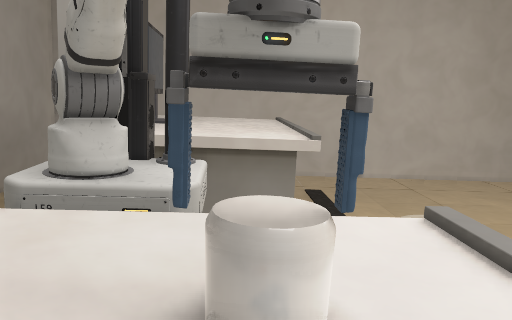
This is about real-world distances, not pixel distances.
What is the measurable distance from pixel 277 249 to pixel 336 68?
12.5 cm

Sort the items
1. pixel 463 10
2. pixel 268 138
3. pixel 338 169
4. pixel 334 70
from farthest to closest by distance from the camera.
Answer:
pixel 463 10, pixel 268 138, pixel 338 169, pixel 334 70

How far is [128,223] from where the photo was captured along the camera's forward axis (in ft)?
1.849

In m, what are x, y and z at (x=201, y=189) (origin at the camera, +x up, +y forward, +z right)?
(-0.056, 0.787, -0.104)

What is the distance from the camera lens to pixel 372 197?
406.5cm

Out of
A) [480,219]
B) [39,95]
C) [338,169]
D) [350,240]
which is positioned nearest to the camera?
[338,169]

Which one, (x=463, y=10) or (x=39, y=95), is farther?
(x=463, y=10)

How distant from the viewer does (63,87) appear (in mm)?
713

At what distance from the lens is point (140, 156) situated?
3.158 feet

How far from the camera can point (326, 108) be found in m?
4.906

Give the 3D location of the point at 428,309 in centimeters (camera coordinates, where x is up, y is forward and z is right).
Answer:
(-13.3, 36.6, 15.3)

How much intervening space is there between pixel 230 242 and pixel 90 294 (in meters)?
0.170

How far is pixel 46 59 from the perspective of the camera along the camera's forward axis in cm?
445.1

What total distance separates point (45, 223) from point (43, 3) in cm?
460.2

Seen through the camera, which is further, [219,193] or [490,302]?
[219,193]

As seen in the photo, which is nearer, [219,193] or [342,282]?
[342,282]

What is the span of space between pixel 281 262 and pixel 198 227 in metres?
0.305

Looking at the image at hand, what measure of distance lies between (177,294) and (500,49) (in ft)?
18.525

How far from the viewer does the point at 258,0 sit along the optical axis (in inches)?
10.00

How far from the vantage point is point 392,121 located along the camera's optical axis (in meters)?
4.985

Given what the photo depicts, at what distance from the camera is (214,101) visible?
4.804 metres

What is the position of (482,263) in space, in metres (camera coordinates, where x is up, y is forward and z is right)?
(-0.120, 0.478, 0.263)

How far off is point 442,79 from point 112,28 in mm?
4996
